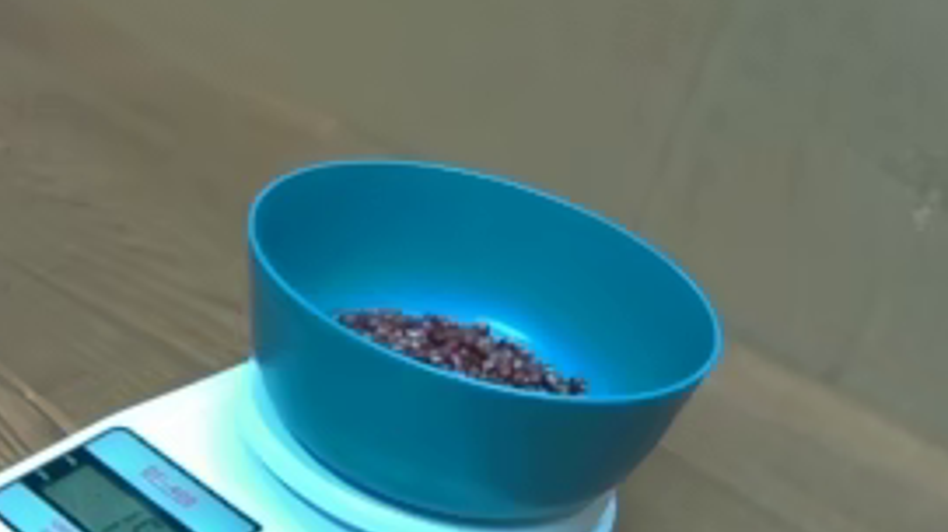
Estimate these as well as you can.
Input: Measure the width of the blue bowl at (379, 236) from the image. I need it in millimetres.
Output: Approximately 138 mm.
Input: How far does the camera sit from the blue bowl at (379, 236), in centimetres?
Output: It's 45.9 cm away.
